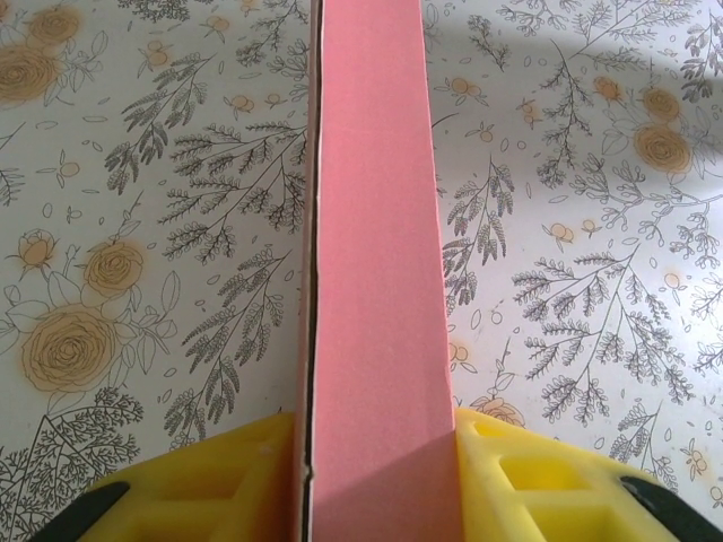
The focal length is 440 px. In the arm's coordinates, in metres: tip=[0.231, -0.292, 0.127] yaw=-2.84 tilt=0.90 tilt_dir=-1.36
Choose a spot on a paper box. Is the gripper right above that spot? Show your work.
Paper box: pixel (375, 443)
Going straight down, the gripper lands at: (373, 432)
Error right in the image ≈ -0.002 m
Error up in the image ≈ -0.004 m
Image right, in the arm's axes = (cos(yaw), sin(yaw)) = (cos(-2.84), sin(-2.84)) = (-0.955, -0.297)
Image up, in the arm's axes = (-sin(yaw), cos(yaw)) = (0.297, -0.955)
Move = error right × image right + error up × image up = -0.002 × (-0.955, -0.297) + (-0.004) × (0.297, -0.955) = (0.001, 0.004) m
Goal = tip + move = (0.231, -0.292) + (0.001, 0.004) = (0.232, -0.288) m
Distance to move = √(0.001² + 0.004²) = 0.004 m
Lined up (within 0.02 m)? 0.004 < 0.02, so yes
